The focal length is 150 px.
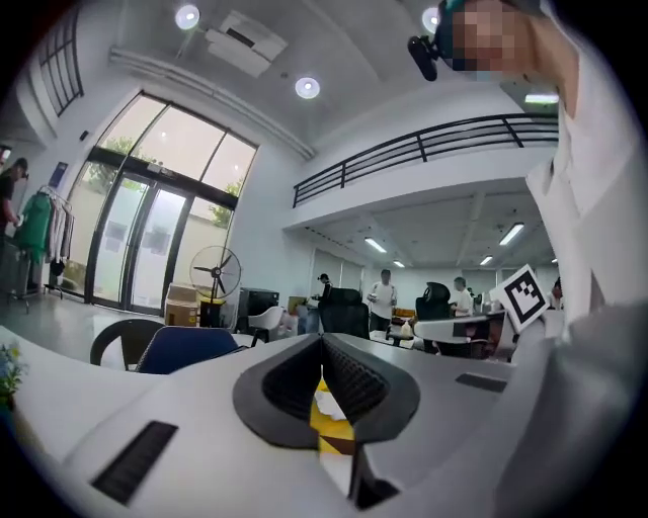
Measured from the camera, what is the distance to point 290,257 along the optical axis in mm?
3913

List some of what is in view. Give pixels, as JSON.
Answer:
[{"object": "yellow box", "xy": [336, 430]}]

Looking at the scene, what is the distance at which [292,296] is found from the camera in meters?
3.864

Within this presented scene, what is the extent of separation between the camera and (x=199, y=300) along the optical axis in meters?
2.161

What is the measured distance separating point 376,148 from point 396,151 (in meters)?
0.406

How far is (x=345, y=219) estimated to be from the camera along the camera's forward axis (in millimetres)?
3352

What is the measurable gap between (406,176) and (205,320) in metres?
3.810

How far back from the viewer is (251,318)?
152.1 cm

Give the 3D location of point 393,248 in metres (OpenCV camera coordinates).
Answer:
(2.305, -0.325, 4.562)

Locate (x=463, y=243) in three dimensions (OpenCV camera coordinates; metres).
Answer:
(3.807, -0.409, 3.197)

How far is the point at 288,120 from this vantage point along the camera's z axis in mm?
3346

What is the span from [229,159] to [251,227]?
1.816m

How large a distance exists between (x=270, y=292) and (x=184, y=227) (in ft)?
6.977

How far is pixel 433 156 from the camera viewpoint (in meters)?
1.762

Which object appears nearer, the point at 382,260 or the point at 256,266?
the point at 256,266

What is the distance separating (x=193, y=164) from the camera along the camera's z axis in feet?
7.751

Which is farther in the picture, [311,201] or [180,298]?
[311,201]

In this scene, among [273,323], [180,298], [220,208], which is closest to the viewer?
[273,323]
